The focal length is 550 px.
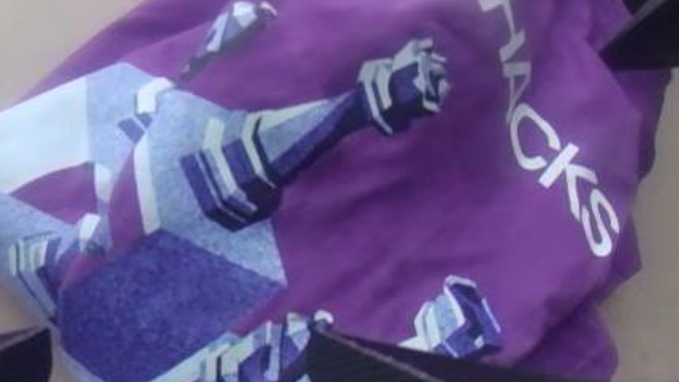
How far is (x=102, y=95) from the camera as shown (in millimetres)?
153

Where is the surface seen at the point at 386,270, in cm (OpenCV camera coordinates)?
(1.5, 2.3, 16.3)

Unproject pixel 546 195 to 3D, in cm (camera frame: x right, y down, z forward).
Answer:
(7.9, 0.1, 19.4)

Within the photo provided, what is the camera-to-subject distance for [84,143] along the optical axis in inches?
5.72

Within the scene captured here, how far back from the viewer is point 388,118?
0.527 feet

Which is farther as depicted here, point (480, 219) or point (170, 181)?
point (480, 219)

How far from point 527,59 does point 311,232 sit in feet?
0.376

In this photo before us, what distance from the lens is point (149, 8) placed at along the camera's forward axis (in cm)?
19.0

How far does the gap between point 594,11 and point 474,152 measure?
0.441ft

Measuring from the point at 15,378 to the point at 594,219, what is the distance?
0.197 m

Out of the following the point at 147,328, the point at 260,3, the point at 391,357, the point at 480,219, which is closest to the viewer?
the point at 391,357

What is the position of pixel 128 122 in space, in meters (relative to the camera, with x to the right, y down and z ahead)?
(-0.060, -0.020, 0.149)

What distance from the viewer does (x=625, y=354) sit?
0.315m

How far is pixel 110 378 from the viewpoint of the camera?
13.2 cm

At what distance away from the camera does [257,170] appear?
0.146 metres

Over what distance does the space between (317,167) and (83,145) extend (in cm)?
6.8

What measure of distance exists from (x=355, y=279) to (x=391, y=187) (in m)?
0.029

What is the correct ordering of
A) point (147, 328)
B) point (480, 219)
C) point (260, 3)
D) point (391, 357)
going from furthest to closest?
point (480, 219) > point (260, 3) > point (147, 328) > point (391, 357)

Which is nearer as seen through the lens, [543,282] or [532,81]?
[543,282]

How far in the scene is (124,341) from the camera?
0.430ft

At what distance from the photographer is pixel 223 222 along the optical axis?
0.143m

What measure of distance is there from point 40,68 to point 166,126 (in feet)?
0.261
